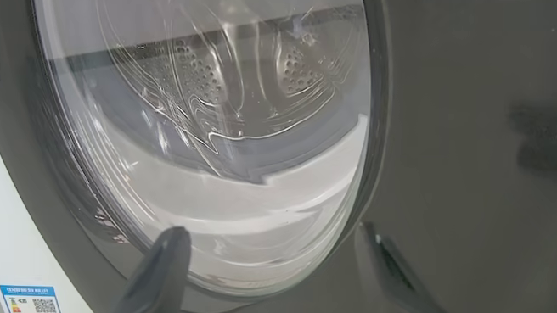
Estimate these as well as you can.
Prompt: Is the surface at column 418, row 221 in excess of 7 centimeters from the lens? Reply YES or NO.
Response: YES

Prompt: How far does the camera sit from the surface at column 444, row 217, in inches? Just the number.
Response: 5.2

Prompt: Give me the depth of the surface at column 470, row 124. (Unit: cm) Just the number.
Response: 11.9

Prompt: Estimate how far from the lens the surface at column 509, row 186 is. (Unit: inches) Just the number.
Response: 4.5

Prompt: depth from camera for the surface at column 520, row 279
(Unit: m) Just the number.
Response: 0.117

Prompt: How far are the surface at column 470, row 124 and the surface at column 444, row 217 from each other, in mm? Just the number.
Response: 32

